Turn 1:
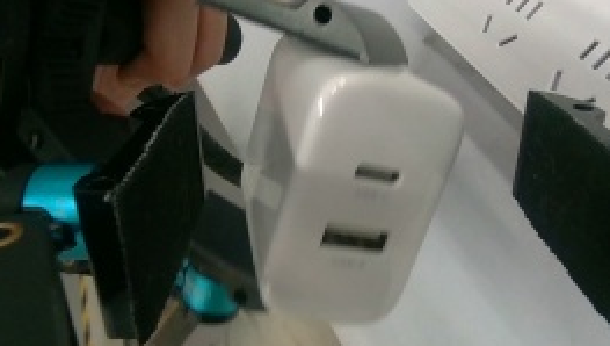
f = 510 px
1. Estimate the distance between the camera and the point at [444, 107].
8.5 cm
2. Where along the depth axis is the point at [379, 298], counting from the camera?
9.6 cm
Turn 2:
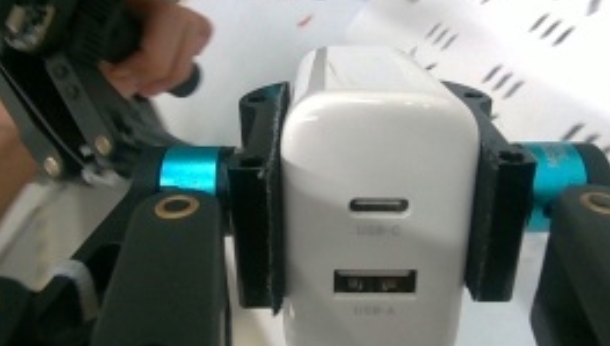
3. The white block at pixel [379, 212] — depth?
8.9 cm
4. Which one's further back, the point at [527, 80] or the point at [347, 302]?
The point at [527, 80]
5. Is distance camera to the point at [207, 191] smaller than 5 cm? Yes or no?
No
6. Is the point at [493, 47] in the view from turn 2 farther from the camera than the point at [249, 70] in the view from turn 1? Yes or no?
No
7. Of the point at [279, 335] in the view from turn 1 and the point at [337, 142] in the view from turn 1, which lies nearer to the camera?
The point at [337, 142] in the view from turn 1
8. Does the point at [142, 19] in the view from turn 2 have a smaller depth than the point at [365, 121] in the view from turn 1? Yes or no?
No
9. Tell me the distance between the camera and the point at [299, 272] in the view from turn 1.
9.2 cm
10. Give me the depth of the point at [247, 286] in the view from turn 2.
9.2 cm
